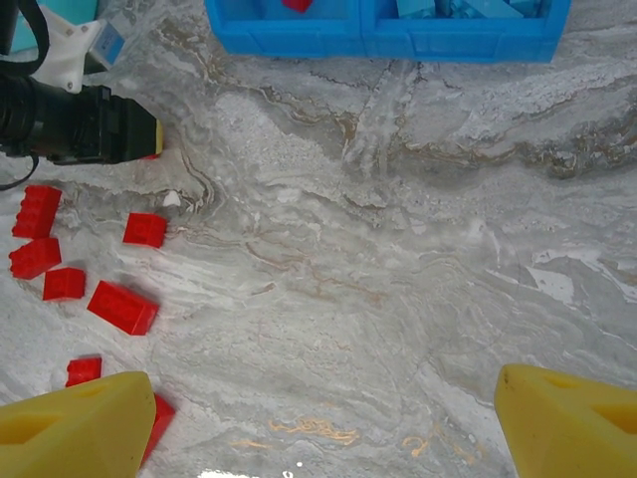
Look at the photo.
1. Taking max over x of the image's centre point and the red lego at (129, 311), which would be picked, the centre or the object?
the centre
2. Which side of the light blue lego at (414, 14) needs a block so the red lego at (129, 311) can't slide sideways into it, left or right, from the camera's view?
left
